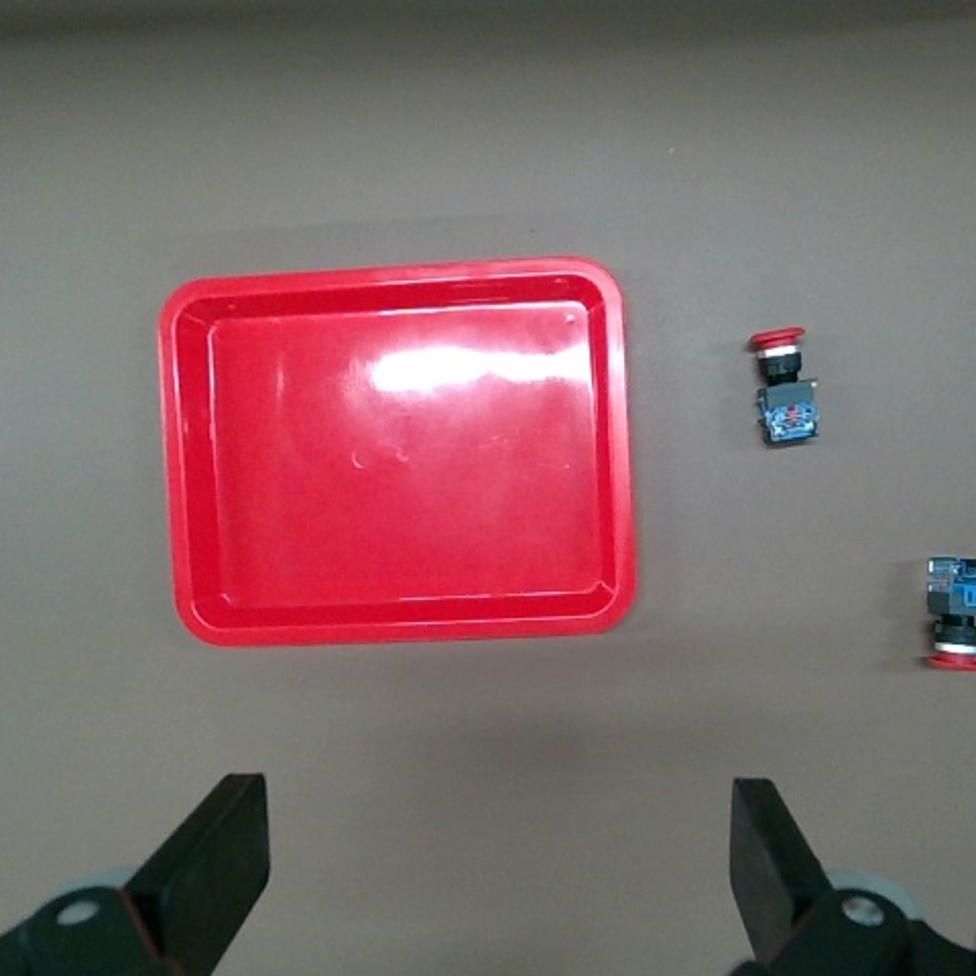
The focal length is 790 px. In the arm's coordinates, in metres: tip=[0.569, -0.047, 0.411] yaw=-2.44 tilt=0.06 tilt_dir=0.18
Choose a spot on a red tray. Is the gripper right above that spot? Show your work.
Red tray: pixel (397, 456)
Going straight down, the gripper lands at: (565, 547)
Gap right in the picture ≈ -0.122 m
Gap up in the picture ≈ 0.069 m
Picture right, in the arm's axes = (cos(yaw), sin(yaw)) = (cos(-2.44), sin(-2.44)) = (-0.764, -0.645)
Picture up, in the arm's axes = (-sin(yaw), cos(yaw)) = (0.645, -0.764)
Move = gap right × picture right + gap up × picture up = -0.122 × (-0.764, -0.645) + 0.069 × (0.645, -0.764) = (0.138, 0.026) m
Target = tip + move = (0.569, -0.047) + (0.138, 0.026) = (0.707, -0.021) m
Distance to move = √(0.138² + 0.026²) = 0.140 m
Lined up (within 0.02 m)? 0.140 ≥ 0.02, so no
